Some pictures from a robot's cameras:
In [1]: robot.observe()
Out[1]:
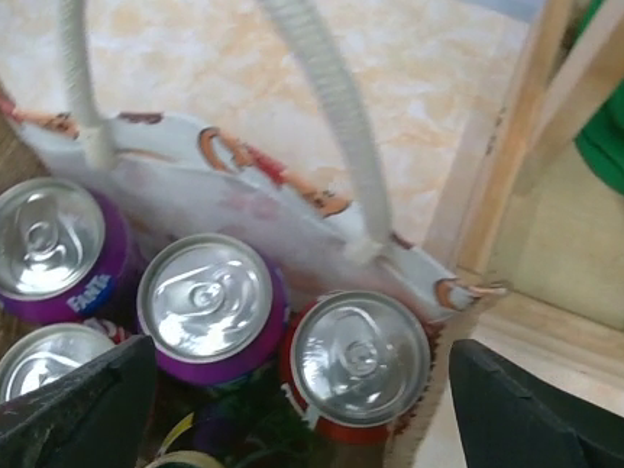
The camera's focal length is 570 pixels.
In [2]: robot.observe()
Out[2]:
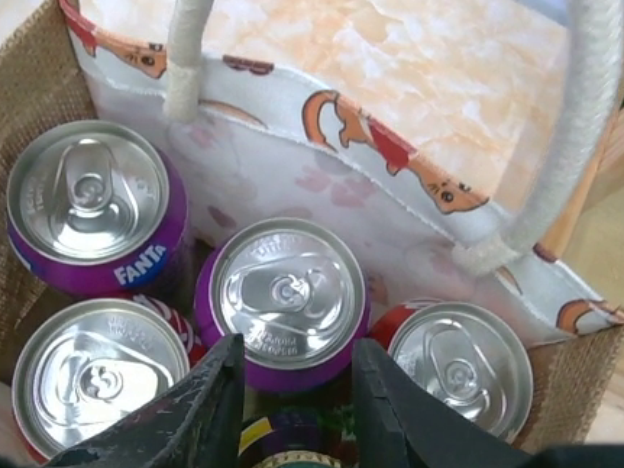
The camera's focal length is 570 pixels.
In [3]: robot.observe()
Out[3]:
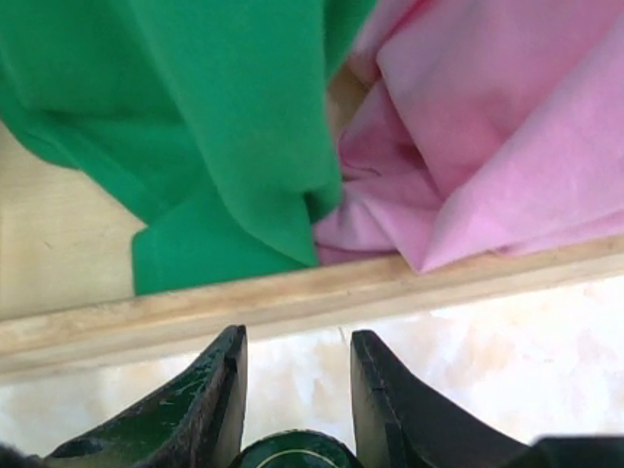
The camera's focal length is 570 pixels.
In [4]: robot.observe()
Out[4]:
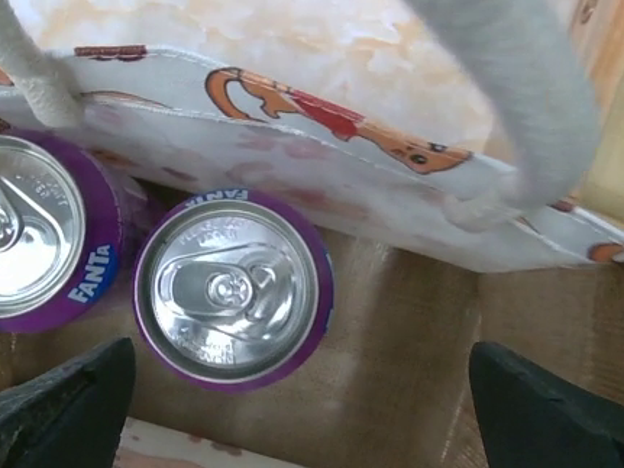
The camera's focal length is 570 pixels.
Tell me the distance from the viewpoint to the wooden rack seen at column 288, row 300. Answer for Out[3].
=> 0.261 metres
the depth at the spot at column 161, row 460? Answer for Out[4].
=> 0.233 metres
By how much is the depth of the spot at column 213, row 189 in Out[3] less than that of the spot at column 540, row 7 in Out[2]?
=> 0.108 metres
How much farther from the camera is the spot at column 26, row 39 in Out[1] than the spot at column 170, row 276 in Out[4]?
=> 0.245 metres
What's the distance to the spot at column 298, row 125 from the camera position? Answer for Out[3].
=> 0.157 metres
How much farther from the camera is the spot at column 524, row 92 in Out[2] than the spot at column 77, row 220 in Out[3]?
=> 0.055 metres
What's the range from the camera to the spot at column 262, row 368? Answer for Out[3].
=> 0.296 metres
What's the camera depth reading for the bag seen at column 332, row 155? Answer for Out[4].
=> 0.159 metres
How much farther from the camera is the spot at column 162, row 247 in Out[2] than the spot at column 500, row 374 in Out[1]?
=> 0.087 metres
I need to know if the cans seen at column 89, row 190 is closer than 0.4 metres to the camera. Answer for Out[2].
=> yes
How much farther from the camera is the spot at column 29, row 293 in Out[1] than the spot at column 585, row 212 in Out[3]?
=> 0.031 metres
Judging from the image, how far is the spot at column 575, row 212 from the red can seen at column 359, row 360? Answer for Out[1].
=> 0.217 metres
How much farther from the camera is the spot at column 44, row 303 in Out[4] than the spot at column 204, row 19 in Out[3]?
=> 0.041 metres
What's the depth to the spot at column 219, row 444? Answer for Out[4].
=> 0.269 metres
